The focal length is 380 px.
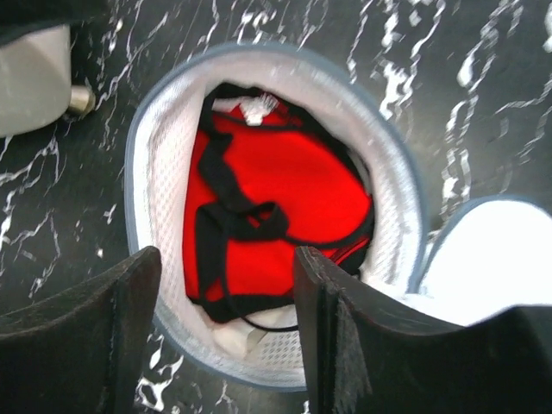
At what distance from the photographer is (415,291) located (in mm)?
206

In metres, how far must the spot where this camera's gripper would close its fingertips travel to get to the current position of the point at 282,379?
0.081

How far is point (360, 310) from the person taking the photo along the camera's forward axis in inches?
3.22

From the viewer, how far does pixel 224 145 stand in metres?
0.239

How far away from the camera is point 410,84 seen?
0.320m

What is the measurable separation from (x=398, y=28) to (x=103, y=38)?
272 millimetres

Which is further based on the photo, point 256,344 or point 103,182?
point 103,182

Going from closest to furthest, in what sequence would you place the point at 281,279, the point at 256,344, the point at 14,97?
1. the point at 256,344
2. the point at 281,279
3. the point at 14,97

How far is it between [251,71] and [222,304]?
0.133 meters

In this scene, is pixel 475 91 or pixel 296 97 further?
pixel 475 91

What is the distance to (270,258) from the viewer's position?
233 mm

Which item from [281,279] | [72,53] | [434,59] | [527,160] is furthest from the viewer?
[72,53]

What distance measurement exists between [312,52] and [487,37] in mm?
144

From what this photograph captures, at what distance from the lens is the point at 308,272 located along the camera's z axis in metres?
0.116

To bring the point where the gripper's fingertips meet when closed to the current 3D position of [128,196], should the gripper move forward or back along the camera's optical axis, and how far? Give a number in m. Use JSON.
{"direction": "forward", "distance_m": 0.031}

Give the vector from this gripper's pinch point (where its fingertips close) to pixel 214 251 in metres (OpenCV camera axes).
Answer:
(-0.019, 0.009, 0.085)

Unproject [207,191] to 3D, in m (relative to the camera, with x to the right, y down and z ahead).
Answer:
(-0.045, -0.010, 0.242)

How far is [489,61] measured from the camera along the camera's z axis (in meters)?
0.320

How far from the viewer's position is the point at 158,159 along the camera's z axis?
0.185m

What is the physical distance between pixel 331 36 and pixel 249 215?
0.628ft

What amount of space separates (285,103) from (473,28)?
0.664 feet

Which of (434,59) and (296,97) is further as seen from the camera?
(434,59)

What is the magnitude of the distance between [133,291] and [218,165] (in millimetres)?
145

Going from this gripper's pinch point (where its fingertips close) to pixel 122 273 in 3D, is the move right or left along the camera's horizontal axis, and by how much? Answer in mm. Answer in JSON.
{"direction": "left", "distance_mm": 24}

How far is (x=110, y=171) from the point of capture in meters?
0.320

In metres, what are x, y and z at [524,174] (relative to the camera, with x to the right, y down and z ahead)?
(0.190, -0.025, 0.301)

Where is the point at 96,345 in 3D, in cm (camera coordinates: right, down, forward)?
(-3.8, 3.0, 7.6)
